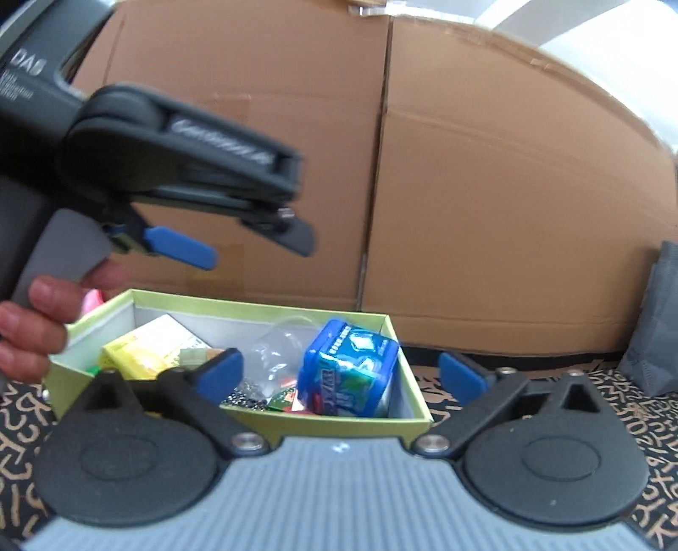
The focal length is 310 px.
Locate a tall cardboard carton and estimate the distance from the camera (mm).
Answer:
(487, 191), 317 mm

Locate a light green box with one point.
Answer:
(330, 419)

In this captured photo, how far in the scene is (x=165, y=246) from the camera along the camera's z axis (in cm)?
17.0

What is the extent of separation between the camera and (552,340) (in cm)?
37.2

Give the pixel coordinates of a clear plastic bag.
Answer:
[279,352]

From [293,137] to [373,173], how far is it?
9.1 cm

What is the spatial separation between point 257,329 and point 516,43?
468 millimetres

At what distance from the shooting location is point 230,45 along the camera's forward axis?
26.3cm

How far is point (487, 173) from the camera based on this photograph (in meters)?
0.312

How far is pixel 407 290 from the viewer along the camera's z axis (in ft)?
1.108

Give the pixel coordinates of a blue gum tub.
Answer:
(349, 373)

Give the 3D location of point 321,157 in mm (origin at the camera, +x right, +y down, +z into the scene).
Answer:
(-19, -119, 306)

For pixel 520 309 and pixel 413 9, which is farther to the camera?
pixel 520 309

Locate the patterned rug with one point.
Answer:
[596, 377]

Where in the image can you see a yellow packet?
(139,352)

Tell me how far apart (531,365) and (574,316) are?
100mm

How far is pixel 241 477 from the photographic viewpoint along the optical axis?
0.146 ft

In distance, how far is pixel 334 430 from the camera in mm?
143

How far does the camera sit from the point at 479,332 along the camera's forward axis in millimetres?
357

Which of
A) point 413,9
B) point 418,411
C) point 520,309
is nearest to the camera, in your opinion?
point 418,411

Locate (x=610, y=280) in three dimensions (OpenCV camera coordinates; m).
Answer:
(0.423, 0.011, 0.356)

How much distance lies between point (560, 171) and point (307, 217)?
0.323 metres
